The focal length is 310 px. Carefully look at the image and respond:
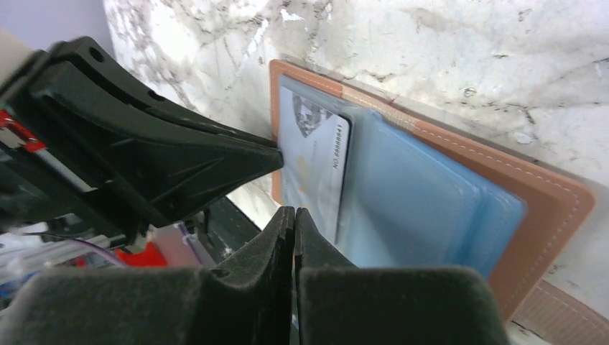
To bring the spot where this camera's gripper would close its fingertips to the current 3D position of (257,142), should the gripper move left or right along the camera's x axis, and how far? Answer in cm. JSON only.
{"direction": "left", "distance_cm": 2.5}

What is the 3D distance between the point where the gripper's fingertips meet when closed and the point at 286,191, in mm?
63

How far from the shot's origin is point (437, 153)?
4.73 inches

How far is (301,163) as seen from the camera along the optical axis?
0.602 feet

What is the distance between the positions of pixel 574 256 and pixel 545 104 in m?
0.05

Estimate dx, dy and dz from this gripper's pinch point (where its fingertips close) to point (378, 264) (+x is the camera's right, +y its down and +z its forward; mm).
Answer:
(42, 26, 8)

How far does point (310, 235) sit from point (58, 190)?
12.3cm

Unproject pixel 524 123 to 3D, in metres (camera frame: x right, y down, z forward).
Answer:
(0.071, -0.017, 0.101)

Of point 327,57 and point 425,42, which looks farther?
point 327,57

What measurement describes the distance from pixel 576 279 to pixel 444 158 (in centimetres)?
5.7

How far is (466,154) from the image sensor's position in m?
0.12

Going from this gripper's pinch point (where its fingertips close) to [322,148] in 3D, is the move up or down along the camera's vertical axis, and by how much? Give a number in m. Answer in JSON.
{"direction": "up", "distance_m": 0.033}

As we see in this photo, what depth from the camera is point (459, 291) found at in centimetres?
3.2

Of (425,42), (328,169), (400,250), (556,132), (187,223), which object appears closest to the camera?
(556,132)

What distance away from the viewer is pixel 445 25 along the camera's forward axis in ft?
0.36

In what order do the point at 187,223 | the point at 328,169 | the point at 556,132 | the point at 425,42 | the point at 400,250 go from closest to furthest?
1. the point at 556,132
2. the point at 425,42
3. the point at 400,250
4. the point at 328,169
5. the point at 187,223

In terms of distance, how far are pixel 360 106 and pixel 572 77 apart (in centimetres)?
7.8

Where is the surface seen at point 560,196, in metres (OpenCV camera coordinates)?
(0.079, 0.007, 0.096)

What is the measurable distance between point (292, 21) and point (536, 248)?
154 mm

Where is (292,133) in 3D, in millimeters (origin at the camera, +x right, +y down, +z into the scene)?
(-8, -24, 182)

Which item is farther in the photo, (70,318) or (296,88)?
(296,88)

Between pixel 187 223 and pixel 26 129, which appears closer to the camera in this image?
pixel 26 129

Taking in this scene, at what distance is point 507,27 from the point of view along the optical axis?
0.10m

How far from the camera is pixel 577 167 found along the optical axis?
93 mm

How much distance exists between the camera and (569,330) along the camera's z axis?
108mm

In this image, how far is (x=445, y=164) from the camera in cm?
11.3
